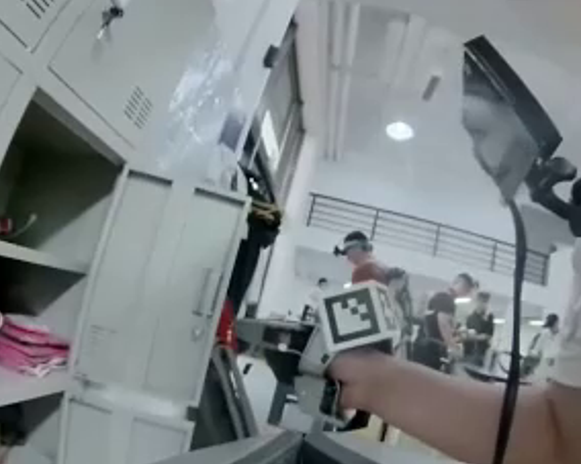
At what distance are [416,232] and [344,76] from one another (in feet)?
10.444

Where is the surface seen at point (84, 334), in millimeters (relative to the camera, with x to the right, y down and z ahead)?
(-391, 181, 502)

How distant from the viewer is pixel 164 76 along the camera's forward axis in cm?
62.0

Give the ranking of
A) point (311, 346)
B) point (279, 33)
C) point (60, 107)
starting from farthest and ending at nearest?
point (279, 33)
point (60, 107)
point (311, 346)

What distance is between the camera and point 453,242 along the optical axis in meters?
5.832

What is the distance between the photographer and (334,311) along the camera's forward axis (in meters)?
0.319

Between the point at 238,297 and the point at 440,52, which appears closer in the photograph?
the point at 238,297

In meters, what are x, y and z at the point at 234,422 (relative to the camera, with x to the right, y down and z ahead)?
(-0.189, 0.620, 0.887)

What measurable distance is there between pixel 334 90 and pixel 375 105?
2.435ft

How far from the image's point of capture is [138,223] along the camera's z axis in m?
0.576

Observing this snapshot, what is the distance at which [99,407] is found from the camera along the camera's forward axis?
479mm

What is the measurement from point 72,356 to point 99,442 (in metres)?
0.189

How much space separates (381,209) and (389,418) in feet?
19.827

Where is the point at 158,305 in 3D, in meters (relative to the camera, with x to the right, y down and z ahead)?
(-0.252, 0.135, 0.552)

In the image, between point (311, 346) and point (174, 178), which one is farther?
point (174, 178)

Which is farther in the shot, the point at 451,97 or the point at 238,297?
the point at 451,97

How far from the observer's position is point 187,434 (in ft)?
1.611

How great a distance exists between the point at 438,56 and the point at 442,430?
4.968 meters

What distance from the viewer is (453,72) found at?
405.7 cm

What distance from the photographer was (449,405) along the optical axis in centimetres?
26.9

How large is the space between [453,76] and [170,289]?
5.012 m

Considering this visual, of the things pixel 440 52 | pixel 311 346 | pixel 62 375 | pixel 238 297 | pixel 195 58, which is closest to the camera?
pixel 311 346

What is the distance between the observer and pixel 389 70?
4482 millimetres
